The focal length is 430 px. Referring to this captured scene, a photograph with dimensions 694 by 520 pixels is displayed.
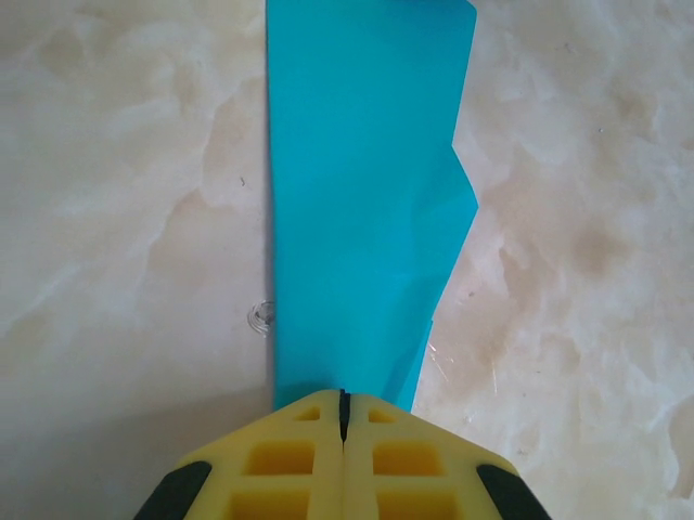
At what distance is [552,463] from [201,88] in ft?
0.429

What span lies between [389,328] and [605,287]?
0.085 metres

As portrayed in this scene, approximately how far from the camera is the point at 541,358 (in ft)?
0.397

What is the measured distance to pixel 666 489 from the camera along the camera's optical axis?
13.6cm

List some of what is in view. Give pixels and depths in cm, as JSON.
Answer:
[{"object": "paper", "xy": [363, 206], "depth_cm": 9.9}]

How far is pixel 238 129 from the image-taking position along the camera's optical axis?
9.2 centimetres

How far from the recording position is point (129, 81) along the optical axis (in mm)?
84

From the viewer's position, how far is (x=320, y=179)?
0.314ft

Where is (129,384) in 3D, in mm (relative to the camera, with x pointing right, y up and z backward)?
(-38, -22, -77)

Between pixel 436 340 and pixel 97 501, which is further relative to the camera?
pixel 436 340

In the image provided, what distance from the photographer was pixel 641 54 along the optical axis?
0.168 metres

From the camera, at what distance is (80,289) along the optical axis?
0.076 m

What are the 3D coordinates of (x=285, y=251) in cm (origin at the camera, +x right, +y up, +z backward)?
(-1.1, 0.3, -9.1)

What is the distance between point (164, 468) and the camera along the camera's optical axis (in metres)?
0.077

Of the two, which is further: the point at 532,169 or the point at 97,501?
the point at 532,169

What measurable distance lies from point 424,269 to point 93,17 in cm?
8.7

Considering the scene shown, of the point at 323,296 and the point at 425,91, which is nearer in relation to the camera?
the point at 323,296

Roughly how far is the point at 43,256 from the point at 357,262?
6.0cm
